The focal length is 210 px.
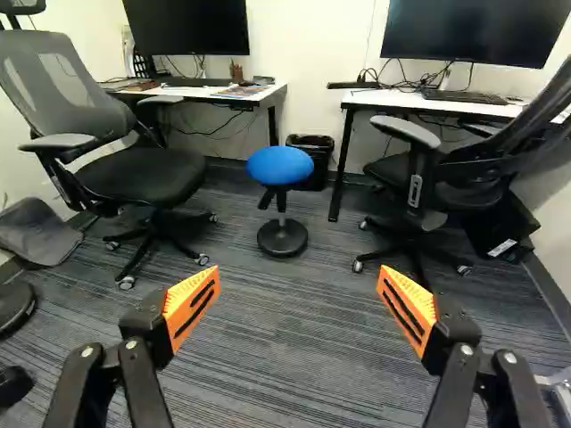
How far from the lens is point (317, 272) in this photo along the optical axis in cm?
121.4

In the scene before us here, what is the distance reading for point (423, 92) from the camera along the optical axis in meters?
1.228

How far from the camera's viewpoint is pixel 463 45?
3.634 ft

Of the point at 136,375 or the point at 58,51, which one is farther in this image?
the point at 58,51

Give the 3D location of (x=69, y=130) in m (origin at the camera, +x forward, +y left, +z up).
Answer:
(0.816, 0.889, 0.367)

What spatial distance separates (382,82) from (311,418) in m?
1.879

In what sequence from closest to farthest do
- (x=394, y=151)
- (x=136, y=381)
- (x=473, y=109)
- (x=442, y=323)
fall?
1. (x=136, y=381)
2. (x=442, y=323)
3. (x=473, y=109)
4. (x=394, y=151)

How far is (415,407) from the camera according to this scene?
0.761 metres

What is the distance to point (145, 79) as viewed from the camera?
157.0cm

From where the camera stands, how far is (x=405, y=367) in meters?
0.859

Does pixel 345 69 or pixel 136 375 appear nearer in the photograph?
pixel 136 375

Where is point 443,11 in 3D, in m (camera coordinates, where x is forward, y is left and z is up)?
(1.044, -0.769, 1.084)

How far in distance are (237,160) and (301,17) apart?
1.198 m

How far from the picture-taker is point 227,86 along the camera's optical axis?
4.754ft

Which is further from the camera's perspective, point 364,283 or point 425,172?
point 364,283

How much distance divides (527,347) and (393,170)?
3.265ft

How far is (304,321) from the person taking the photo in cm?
100.1

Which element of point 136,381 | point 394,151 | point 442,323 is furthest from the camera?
point 394,151

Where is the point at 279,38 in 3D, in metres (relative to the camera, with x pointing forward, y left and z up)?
(1.441, 0.093, 1.263)

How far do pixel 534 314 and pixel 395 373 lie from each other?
2.745 ft

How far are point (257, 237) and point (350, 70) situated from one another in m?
1.294

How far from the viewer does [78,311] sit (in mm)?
1004

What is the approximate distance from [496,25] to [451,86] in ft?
1.102
